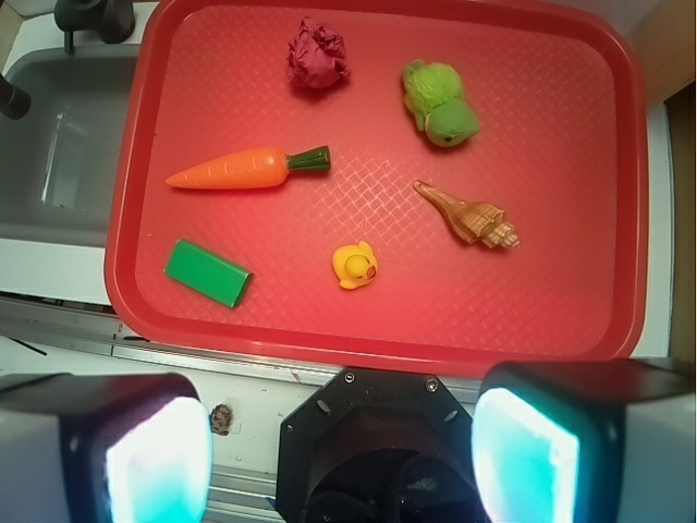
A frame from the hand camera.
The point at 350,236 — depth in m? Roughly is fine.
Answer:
Roughly 0.28 m
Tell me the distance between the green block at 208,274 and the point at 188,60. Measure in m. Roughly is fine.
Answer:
Roughly 0.19 m
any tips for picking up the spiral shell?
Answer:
grip it gently around the thicker middle, since the thin tip could snap.
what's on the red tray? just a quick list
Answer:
crumpled reddish ball, green turtle-like toy, carrot, shell, rubber duck, green block
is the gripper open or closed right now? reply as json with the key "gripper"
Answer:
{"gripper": "open"}
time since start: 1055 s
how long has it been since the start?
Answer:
it's been 1055 seconds since the start.
